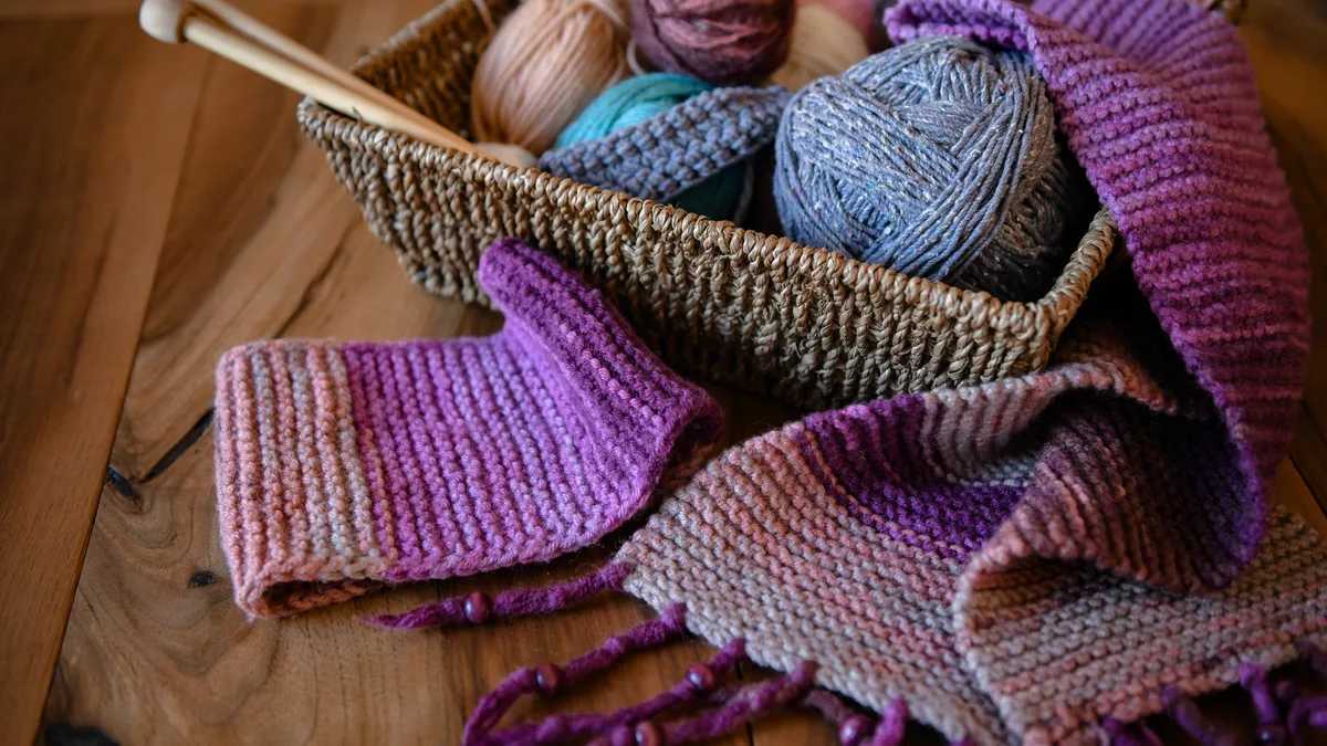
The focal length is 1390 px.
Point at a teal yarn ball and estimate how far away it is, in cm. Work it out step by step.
Pixel: (644, 107)
Edges: (605, 91), (741, 202)
Span in the image = sqrt((741 - 605)**2 + (202 - 91)**2) = 176 px
Real span ~ 7.3 cm
Depth = focal length * real span / span in the image = 1390 * 7.3 / 176 = 57.7 cm
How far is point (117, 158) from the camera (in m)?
0.66
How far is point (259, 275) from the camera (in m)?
0.61
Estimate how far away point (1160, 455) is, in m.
0.50
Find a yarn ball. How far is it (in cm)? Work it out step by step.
Pixel: (933, 167)
Edges: (779, 127), (1082, 205)
Span in the image = sqrt((1082 - 779)**2 + (205 - 127)**2) = 313 px
Real span ~ 11.5 cm
Depth = focal length * real span / span in the image = 1390 * 11.5 / 313 = 51.1 cm
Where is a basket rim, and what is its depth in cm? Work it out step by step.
Pixel: (756, 245)
Edges: (299, 113), (1082, 298)
Span in the image = sqrt((1082 - 299)**2 + (298 - 113)**2) = 805 px
Real span ~ 28.7 cm
Depth = focal length * real span / span in the image = 1390 * 28.7 / 805 = 49.6 cm
